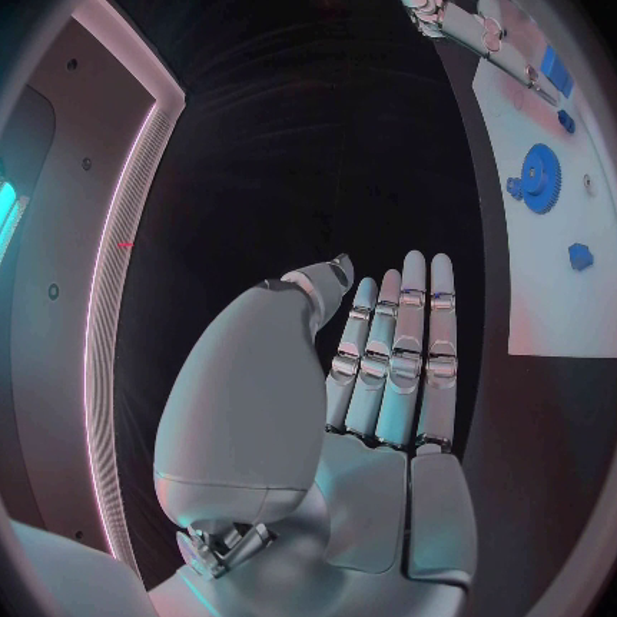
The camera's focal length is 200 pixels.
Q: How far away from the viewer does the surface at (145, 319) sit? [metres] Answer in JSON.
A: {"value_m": 0.867}
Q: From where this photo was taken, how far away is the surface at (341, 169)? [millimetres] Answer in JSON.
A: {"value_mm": 685}
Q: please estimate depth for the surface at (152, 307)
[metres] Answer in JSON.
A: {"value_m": 0.858}
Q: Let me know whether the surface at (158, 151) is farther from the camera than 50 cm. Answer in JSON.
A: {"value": true}
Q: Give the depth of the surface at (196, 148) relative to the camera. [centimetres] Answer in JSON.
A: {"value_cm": 94.0}
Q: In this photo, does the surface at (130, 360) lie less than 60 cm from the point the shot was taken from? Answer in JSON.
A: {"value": false}
